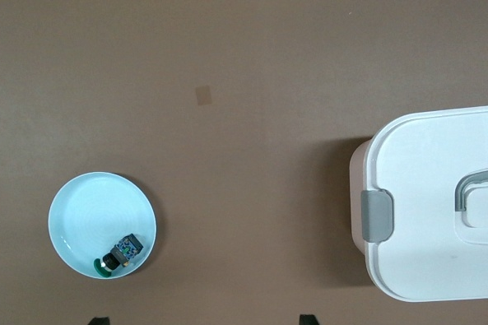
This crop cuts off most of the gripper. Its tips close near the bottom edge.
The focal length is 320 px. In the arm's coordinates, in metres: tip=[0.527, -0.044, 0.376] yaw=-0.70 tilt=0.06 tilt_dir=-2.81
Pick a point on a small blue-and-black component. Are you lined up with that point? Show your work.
Small blue-and-black component: at (122, 253)
Where the gripper would land: (228, 205)
Gap right in the image ≈ -0.178 m
Gap up in the image ≈ -0.074 m
Image right, in the arm's axes = (cos(yaw), sin(yaw)) = (cos(-0.70), sin(-0.70)) = (0.765, -0.644)
Image up, in the arm's axes = (-sin(yaw), cos(yaw)) = (0.644, 0.765)
Move = gap right × image right + gap up × image up = -0.178 × (0.765, -0.644) + (-0.074) × (0.644, 0.765) = (-0.184, 0.058) m
New position = tip + move = (0.527, -0.044) + (-0.184, 0.058) = (0.343, 0.014) m
Length of the move = √((-0.184)² + 0.058²) = 0.193 m
Lined up (within 0.02 m)? 0.193 ≥ 0.02, so no
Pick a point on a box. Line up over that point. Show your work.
Box: at (430, 214)
Where the gripper would land: (228, 205)
Gap right in the image ≈ 0.251 m
Gap up in the image ≈ 0.008 m (as if seen from straight overhead; perspective puts the point's pixel below the landing spot)
Image right, in the arm's axes = (cos(yaw), sin(yaw)) = (cos(-0.70), sin(-0.70)) = (0.765, -0.644)
Image up, in the arm's axes = (-sin(yaw), cos(yaw)) = (0.644, 0.765)
Move = gap right × image right + gap up × image up = 0.251 × (0.765, -0.644) + 0.008 × (0.644, 0.765) = (0.197, -0.156) m
New position = tip + move = (0.527, -0.044) + (0.197, -0.156) = (0.724, -0.200) m
Length of the move = √(0.197² + (-0.156)²) = 0.251 m
Lined up before moving (within 0.02 m)? 0.251 ≥ 0.02, so no
